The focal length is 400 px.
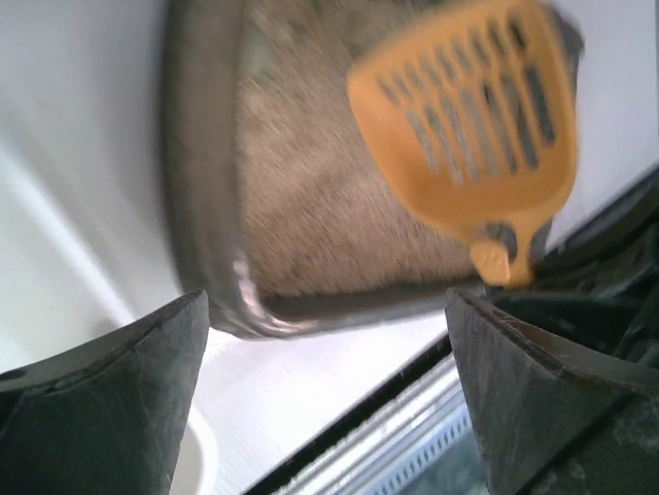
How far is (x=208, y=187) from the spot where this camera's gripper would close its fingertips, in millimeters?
101

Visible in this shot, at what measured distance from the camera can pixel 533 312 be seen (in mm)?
238

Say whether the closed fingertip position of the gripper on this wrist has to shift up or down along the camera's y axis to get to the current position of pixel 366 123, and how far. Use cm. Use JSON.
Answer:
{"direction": "up", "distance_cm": 8.7}

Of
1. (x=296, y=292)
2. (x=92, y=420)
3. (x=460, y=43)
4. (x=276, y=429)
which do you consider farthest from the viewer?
(x=276, y=429)

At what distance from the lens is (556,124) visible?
0.577ft

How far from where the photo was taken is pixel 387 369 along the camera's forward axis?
438 millimetres

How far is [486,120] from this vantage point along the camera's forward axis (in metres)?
0.196

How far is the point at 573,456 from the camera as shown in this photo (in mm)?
73

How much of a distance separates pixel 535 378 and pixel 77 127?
29.1cm

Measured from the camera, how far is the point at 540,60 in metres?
0.163

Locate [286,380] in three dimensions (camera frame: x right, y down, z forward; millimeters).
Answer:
(-44, 125, 382)

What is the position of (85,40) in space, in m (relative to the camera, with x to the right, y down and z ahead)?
(-0.154, -0.130, 0.248)

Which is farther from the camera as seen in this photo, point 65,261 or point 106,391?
point 65,261

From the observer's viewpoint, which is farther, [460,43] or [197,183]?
[197,183]

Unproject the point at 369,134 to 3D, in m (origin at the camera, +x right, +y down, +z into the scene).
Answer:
(0.020, -0.063, 0.224)

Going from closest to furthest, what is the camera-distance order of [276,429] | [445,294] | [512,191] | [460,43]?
[460,43], [512,191], [445,294], [276,429]

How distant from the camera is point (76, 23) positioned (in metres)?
0.244

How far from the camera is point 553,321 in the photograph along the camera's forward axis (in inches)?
9.06

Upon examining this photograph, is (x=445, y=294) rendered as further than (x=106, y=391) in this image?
Yes

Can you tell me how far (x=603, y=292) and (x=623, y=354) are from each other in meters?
0.039

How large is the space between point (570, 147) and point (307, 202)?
0.653 feet

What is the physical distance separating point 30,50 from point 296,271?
226 mm

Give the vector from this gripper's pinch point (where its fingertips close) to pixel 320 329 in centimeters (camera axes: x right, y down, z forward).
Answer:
(-0.6, 4.0, 13.9)

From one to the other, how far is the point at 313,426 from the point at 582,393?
15.09 inches

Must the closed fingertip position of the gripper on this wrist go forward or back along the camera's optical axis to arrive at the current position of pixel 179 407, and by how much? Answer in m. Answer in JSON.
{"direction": "back", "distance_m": 0.030}

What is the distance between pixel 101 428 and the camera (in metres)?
0.080

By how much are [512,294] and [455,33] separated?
0.494ft
